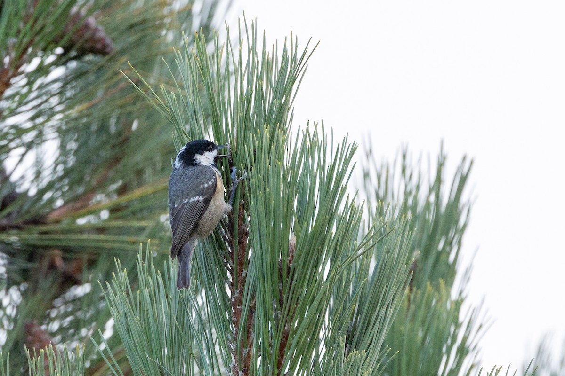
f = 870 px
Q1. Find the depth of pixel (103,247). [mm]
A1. Somewhere near 699 mm.

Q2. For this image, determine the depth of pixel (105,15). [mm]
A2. Somewhere near 661 mm.

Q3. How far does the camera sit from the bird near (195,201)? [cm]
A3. 69.4 cm or so.

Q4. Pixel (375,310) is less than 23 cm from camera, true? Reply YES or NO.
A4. NO

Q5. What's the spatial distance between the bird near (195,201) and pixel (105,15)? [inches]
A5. Somewhere around 6.3 in.

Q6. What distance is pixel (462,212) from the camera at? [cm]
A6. It's 62.6 cm away.

